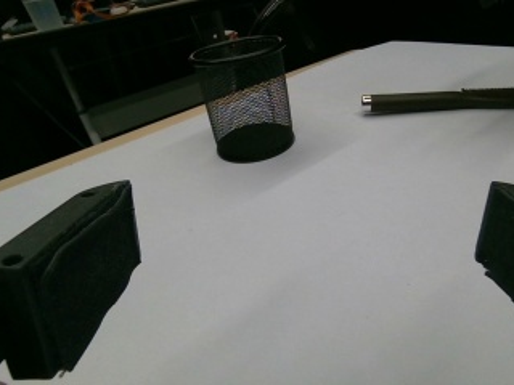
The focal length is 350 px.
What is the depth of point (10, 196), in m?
0.356
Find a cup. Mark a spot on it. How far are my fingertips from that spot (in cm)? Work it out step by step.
Where the fingertips would meet: pixel (313, 198), depth ≈ 11.2 cm
Cup: pixel (238, 64), depth ≈ 29.6 cm
Ahead = object depth - fingertip depth = 29.6 - 11.2 = 18.4 cm
Right of the fingertips ≈ -4.8 cm
Down from the fingertips ≈ -11.1 cm
Distance = sqrt(ahead^2 + right^2 + down^2) = sqrt(18.4^2 + (-4.8)^2 + (-11.1)^2) = 22.0 cm
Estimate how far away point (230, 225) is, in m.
0.261
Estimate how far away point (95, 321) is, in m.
0.073
